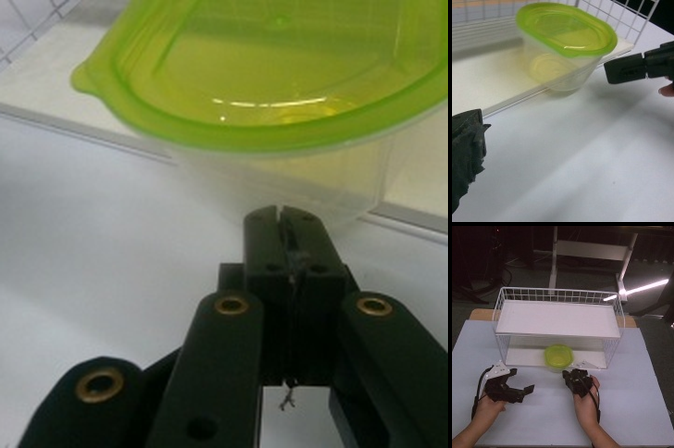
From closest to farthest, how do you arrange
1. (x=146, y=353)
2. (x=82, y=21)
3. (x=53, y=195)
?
1. (x=146, y=353)
2. (x=53, y=195)
3. (x=82, y=21)

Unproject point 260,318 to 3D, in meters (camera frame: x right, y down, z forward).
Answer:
(0.006, 0.017, 0.071)

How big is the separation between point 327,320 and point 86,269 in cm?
12.1

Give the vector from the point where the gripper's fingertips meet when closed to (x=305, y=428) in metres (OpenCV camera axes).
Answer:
(0.012, 0.055, 0.009)

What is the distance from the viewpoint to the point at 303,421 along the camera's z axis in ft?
0.40

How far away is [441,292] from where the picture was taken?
0.442 ft

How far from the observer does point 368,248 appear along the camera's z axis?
5.88 inches

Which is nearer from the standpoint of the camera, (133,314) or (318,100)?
(133,314)

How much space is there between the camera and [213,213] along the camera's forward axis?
0.17 meters

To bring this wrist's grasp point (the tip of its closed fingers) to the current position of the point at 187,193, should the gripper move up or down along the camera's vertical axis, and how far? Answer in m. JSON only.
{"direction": "up", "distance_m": 0.020}

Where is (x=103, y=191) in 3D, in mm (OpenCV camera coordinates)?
(-57, -16, 196)

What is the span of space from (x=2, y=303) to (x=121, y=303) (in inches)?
2.13

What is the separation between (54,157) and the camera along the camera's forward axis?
0.716ft

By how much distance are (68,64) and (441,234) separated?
218mm

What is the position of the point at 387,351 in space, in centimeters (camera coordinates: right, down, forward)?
(2.5, 2.0, 6.2)

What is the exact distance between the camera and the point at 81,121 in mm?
208

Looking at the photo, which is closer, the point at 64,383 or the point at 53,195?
the point at 64,383

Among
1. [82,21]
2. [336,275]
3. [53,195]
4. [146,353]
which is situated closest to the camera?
[336,275]

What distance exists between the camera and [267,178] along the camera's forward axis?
0.546 feet

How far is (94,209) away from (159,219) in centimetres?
3.4

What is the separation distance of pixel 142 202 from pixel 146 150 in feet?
0.10

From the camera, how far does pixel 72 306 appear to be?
0.16 metres

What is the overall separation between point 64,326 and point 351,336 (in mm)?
125

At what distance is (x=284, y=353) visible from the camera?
8.3cm

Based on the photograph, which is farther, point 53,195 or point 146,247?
point 53,195

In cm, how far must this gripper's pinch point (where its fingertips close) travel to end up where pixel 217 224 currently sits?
6.1

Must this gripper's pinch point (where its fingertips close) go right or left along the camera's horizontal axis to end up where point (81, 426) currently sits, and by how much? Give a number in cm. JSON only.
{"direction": "left", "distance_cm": 3.1}
